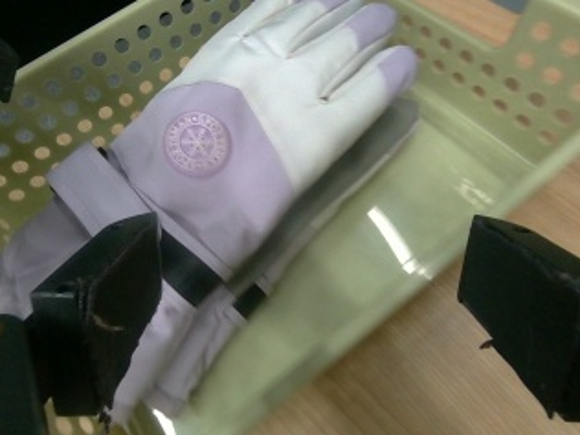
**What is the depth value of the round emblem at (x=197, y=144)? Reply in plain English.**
Measured from the camera, the round emblem at (x=197, y=144) is 18 centimetres away.

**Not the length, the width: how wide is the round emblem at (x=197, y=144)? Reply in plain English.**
A gripper closing on the round emblem at (x=197, y=144) needs an opening of about 3 centimetres.

